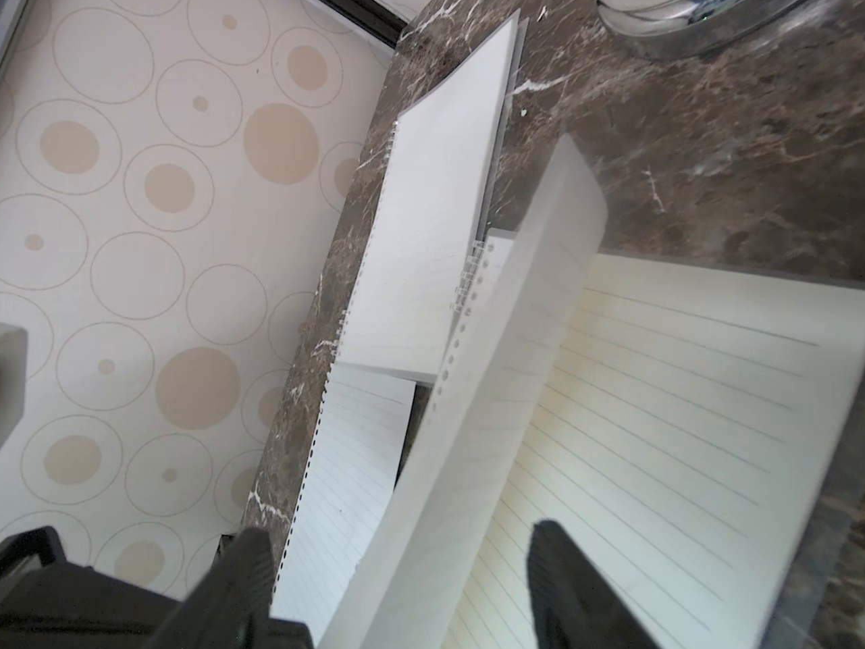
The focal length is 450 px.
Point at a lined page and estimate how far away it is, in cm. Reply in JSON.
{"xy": [707, 372], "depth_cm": 15.1}
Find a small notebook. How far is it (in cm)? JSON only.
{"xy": [396, 330], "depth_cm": 35.0}
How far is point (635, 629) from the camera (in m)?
0.066
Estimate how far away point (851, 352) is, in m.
0.121
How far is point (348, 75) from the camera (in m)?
0.684
